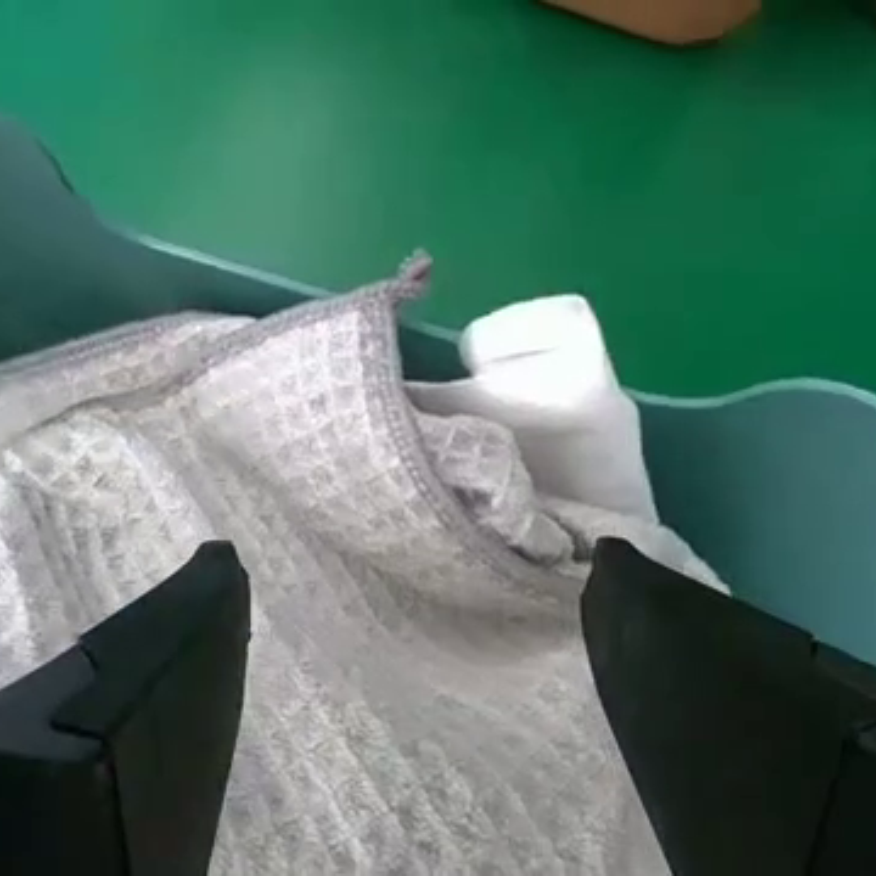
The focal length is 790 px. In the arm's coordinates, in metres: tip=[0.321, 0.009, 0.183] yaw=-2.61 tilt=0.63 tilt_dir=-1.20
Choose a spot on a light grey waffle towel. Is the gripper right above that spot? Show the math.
Light grey waffle towel: pixel (283, 536)
Going straight down, the gripper lands at: (361, 612)
Gap right in the picture ~ -0.016 m
Gap up in the picture ~ 0.016 m
Picture right, in the arm's axes = (cos(yaw), sin(yaw)) = (cos(-2.61), sin(-2.61)) = (-0.862, -0.507)
Picture up, in the arm's axes = (-sin(yaw), cos(yaw)) = (0.507, -0.862)
Move = gap right * picture right + gap up * picture up = -0.016 * (-0.862, -0.507) + 0.016 * (0.507, -0.862) = (0.022, -0.006) m
New position = tip + move = (0.321, 0.009) + (0.022, -0.006) = (0.343, 0.003) m
Distance to move = sqrt(0.022**2 + (-0.006)**2) = 0.023 m
Lined up (within 0.02 m)? 0.023 >= 0.02, so no
